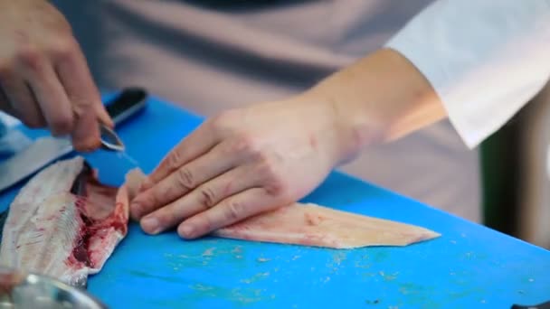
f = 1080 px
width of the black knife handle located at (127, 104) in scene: 27 mm
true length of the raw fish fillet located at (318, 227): 259 mm
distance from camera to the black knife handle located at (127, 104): 1113 mm
